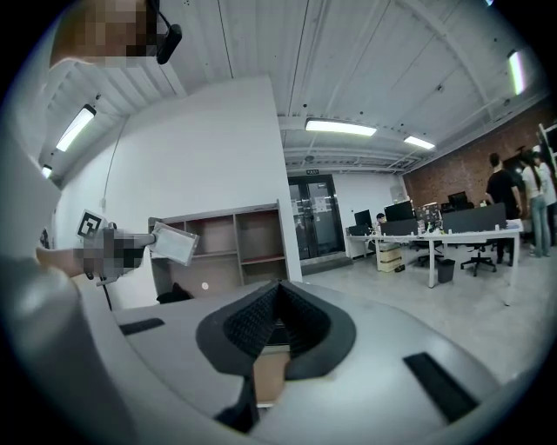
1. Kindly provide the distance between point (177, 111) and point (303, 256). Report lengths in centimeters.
Estimated: 388.0 centimeters.
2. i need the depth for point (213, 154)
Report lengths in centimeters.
The depth is 89.0 centimeters.
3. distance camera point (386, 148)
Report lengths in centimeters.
That's 276.2 centimeters.
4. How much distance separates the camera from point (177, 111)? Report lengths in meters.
Estimated at 0.931 meters.
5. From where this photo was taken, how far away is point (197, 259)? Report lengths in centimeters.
78.9 centimeters, roughly.
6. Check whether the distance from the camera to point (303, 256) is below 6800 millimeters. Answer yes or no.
yes
